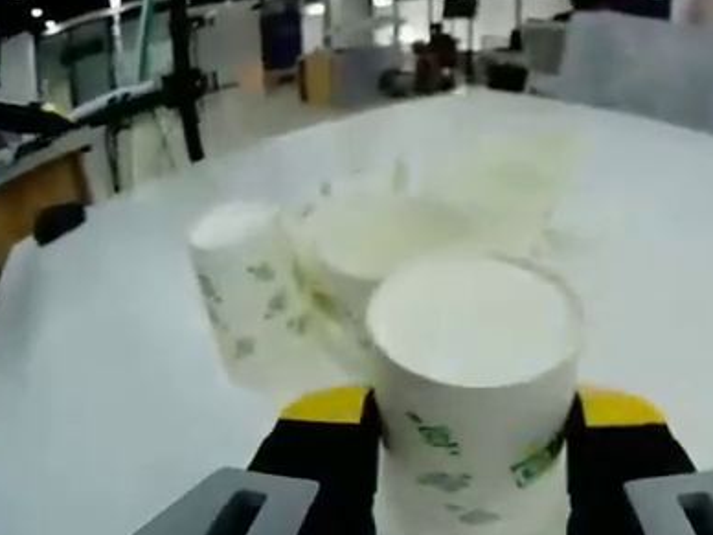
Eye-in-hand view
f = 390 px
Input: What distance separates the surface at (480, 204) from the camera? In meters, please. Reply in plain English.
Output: The surface at (480, 204) is at a depth of 0.19 m.
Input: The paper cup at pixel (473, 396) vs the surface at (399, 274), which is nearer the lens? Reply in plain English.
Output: Measured from the camera, the closer of the paper cup at pixel (473, 396) and the surface at (399, 274) is the paper cup at pixel (473, 396).
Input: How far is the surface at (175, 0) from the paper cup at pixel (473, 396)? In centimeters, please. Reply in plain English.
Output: Straight-line distance, the surface at (175, 0) to the paper cup at pixel (473, 396): 80 cm.
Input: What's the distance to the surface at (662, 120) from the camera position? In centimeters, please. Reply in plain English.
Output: The surface at (662, 120) has a depth from the camera of 62 cm.
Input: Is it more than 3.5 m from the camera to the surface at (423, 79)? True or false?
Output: True
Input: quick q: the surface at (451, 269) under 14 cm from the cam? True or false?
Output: True
